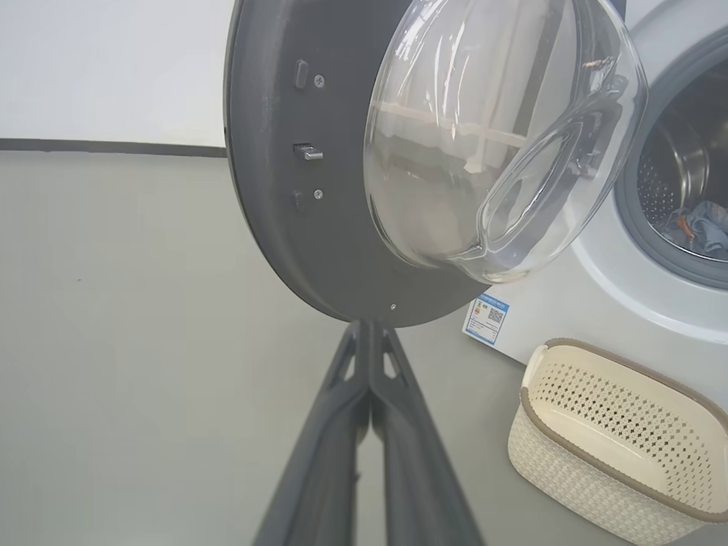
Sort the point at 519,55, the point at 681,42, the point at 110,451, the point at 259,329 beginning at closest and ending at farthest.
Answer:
the point at 519,55
the point at 681,42
the point at 110,451
the point at 259,329

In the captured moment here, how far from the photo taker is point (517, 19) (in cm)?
24.2

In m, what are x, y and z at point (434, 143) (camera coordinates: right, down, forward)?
(0.053, -0.097, 0.271)

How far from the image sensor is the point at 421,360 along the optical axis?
66.7 centimetres

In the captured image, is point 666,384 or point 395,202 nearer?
point 395,202

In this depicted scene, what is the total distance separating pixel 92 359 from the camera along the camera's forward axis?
2.118 ft

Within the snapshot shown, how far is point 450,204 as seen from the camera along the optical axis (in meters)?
0.299

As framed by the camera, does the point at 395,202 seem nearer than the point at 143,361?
Yes

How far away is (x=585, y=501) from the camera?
45.4 cm

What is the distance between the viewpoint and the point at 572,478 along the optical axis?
46.1cm

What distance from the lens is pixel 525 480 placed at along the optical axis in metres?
0.500

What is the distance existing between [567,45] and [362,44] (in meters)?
0.175

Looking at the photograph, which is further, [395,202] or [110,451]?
[110,451]

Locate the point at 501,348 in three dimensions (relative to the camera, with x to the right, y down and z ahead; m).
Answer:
(0.263, 0.145, 0.693)

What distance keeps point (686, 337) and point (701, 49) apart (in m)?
0.386

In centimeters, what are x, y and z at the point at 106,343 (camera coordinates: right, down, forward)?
(-46.6, 12.9, 67.7)

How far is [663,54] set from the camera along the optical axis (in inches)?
15.83

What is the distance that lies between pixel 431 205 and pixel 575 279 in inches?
16.32

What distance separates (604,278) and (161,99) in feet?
4.862

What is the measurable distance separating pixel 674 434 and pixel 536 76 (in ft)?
1.950

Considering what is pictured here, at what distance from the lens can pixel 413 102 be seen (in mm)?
256

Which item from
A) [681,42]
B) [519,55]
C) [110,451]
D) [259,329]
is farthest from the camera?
[259,329]

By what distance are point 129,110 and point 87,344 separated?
103.0 cm
